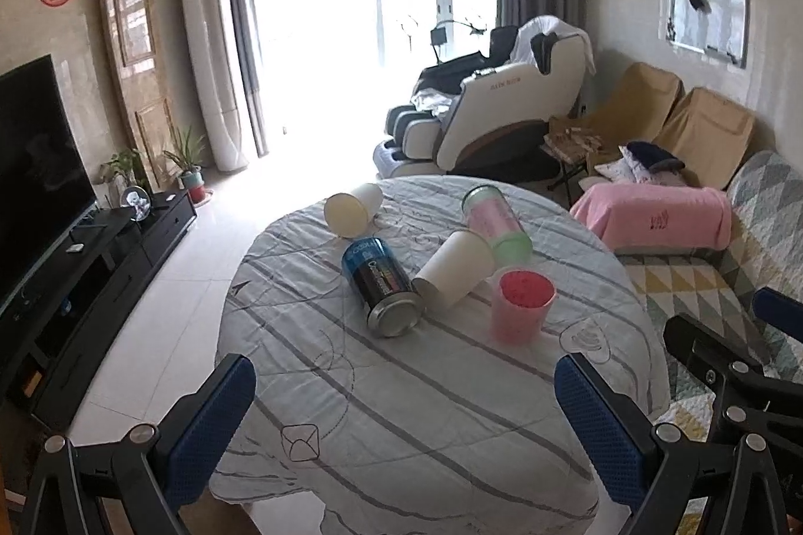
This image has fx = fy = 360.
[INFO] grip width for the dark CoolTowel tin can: 5.4 centimeters
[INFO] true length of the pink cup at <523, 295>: 8.2 centimeters
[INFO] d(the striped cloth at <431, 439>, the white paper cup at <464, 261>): 19.9 centimeters
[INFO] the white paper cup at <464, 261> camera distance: 40.6 centimeters
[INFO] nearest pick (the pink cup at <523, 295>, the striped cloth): The striped cloth
